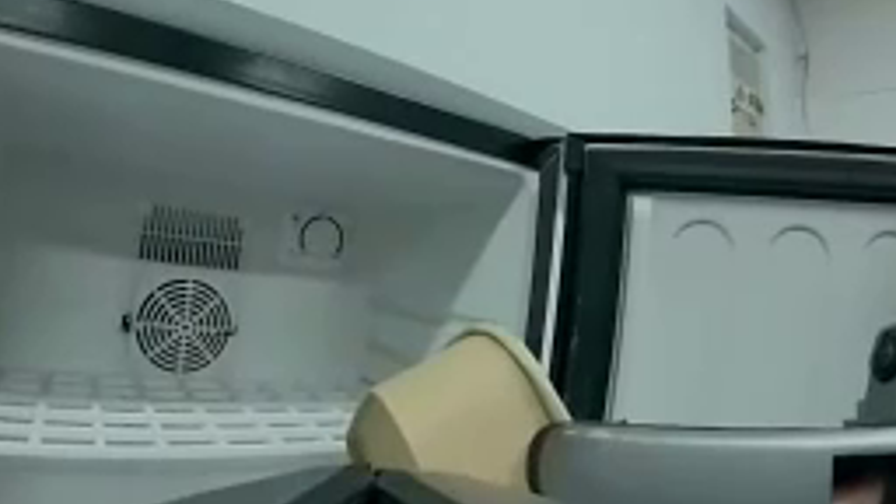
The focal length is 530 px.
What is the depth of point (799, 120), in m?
2.144
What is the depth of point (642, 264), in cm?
30.6
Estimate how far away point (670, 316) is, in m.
0.297
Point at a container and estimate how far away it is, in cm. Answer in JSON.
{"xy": [456, 425], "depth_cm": 13.8}
